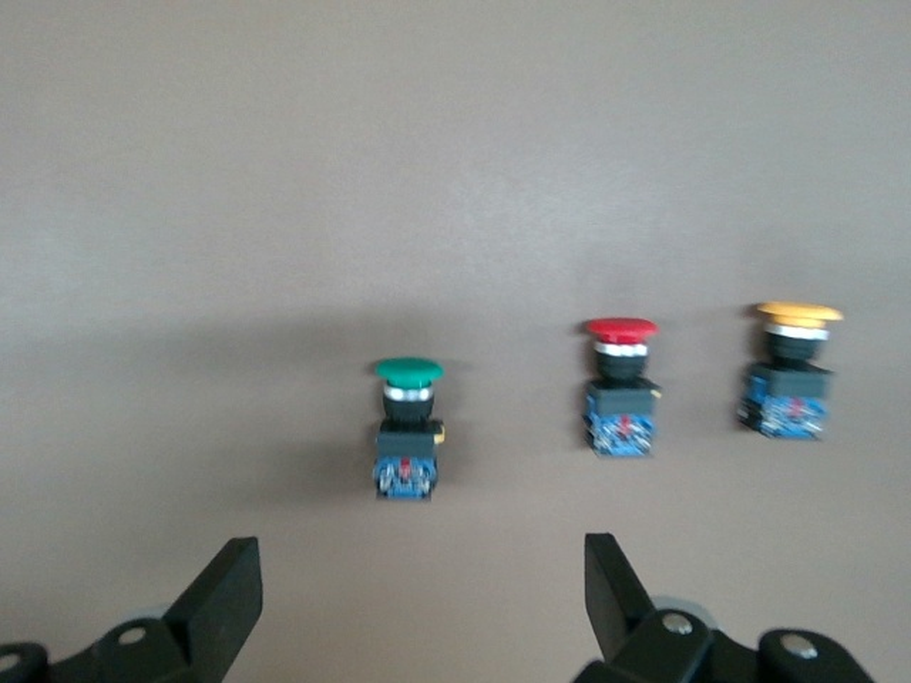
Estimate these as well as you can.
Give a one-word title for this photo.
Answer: Buttons
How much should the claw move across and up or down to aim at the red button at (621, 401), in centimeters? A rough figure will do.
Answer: Right: 10 centimetres; up: 1 centimetre.
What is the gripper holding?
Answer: The gripper isn't holding anything.
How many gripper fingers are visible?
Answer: Two gripper fingers are visible.
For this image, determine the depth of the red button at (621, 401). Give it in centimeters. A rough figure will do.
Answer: 31 centimetres.
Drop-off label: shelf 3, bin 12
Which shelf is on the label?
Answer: Shelf 3
